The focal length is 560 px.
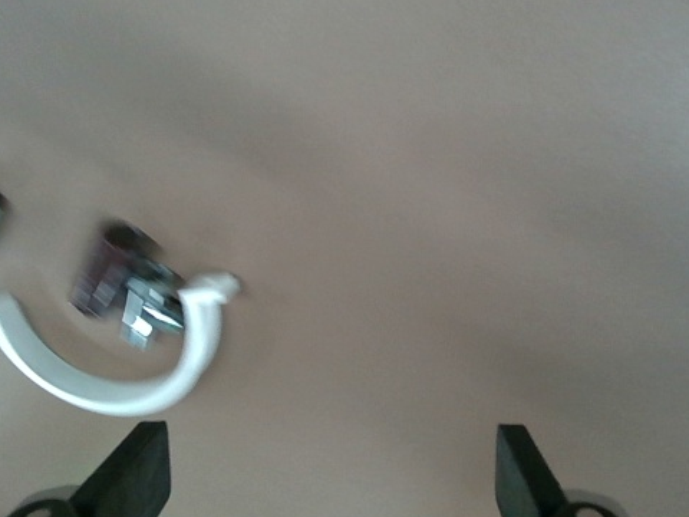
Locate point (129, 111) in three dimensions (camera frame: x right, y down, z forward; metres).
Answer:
(-0.128, -0.088, 0.335)

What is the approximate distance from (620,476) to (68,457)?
42.4 centimetres

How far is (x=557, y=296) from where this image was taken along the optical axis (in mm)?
335

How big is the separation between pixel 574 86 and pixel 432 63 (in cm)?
7.6

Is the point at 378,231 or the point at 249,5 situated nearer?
the point at 249,5

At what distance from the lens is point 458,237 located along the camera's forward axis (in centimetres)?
33.0

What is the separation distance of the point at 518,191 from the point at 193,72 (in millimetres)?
199

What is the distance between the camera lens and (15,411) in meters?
0.451

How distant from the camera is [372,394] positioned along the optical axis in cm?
38.6

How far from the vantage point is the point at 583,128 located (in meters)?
0.294

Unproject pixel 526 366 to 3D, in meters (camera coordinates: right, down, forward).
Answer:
(0.118, 0.070, 0.358)

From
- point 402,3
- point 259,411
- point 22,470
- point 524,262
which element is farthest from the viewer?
point 22,470

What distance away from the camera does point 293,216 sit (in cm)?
34.3

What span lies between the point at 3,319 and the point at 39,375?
0.046m

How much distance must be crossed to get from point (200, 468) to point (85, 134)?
264 millimetres

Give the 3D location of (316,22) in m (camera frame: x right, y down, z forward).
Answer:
(-0.015, -0.127, 0.296)

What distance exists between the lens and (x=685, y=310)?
0.325 metres

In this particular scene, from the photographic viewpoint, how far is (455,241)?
33.2 cm

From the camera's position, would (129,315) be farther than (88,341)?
No

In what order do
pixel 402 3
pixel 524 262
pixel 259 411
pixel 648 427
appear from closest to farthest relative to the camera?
1. pixel 402 3
2. pixel 524 262
3. pixel 648 427
4. pixel 259 411

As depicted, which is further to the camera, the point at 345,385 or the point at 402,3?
the point at 345,385

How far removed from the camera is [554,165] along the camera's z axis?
30.4cm

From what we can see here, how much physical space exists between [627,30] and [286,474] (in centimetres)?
37.3
